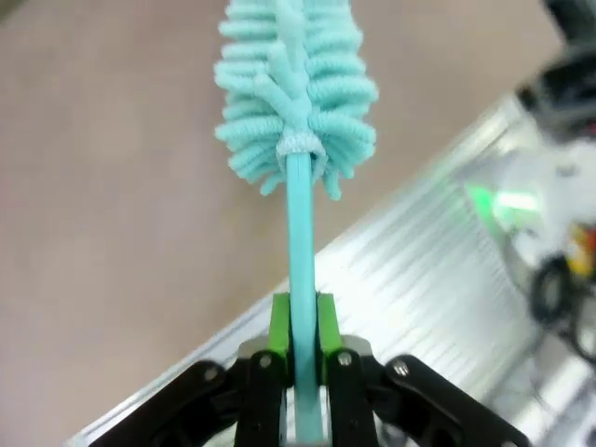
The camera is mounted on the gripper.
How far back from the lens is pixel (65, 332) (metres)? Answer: roughly 0.273 metres
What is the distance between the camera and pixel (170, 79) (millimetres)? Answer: roughly 281 millimetres
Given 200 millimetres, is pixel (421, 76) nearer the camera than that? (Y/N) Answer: N
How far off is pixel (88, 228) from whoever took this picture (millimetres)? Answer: roughly 274 millimetres
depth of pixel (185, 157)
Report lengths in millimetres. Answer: roughly 290 millimetres
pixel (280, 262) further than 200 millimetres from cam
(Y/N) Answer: Y
